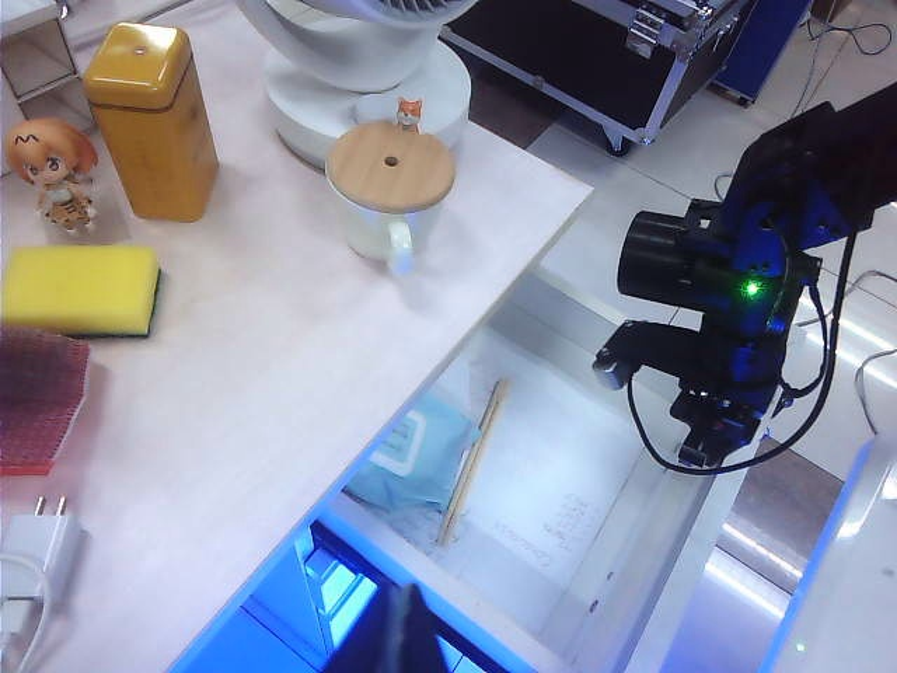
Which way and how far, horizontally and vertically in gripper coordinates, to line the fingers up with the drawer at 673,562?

right 16.8 centimeters, down 30.4 centimeters

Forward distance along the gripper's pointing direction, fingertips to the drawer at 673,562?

27.8 centimeters

